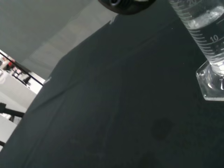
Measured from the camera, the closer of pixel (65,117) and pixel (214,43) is pixel (214,43).
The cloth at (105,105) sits 39.5 cm from the camera.
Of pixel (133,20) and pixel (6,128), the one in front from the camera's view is pixel (133,20).
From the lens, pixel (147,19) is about 54.0 cm away.
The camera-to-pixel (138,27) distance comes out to 54.7 cm.
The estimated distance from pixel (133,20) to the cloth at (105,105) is 31.9 cm.
